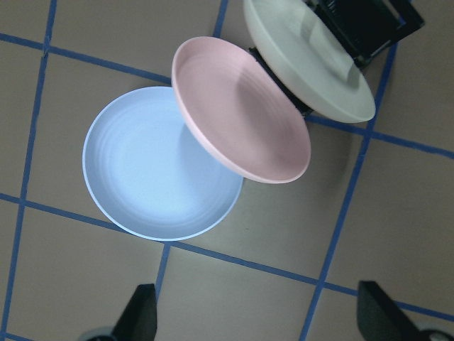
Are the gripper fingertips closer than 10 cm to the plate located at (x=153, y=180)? no
